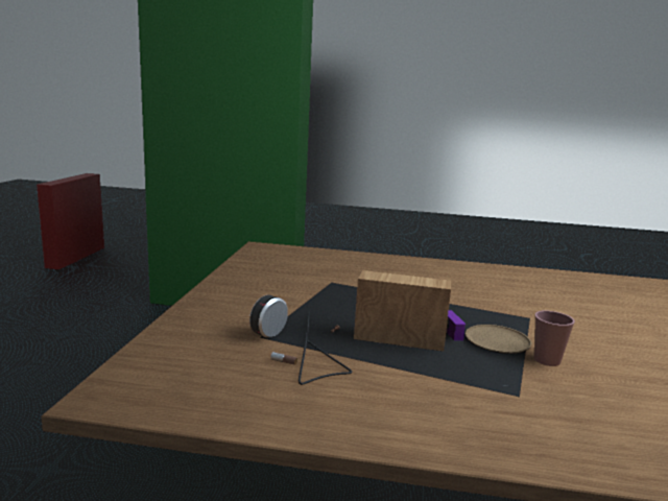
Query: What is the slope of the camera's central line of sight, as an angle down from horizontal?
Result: about 16 degrees
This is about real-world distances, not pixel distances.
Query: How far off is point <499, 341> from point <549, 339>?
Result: about 130 millimeters
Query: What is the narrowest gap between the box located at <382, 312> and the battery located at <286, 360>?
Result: about 162 millimeters
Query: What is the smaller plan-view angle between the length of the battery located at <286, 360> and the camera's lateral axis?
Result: about 20 degrees
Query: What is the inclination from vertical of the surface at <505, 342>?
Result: about 90 degrees
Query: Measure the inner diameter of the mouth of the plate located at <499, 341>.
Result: about 132 millimeters
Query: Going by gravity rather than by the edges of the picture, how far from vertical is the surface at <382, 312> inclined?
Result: about 0 degrees
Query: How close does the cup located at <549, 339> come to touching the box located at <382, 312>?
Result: about 170 millimeters
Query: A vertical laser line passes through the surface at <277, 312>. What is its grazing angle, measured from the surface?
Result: about 0 degrees
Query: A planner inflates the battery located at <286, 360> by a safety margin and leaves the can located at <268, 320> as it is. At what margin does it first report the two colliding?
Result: about 72 millimeters
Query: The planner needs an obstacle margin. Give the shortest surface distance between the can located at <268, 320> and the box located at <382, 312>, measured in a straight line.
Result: about 144 millimeters
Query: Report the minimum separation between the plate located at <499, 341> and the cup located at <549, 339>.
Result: about 14 millimeters
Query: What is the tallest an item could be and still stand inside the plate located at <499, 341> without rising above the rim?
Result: about 8 millimeters
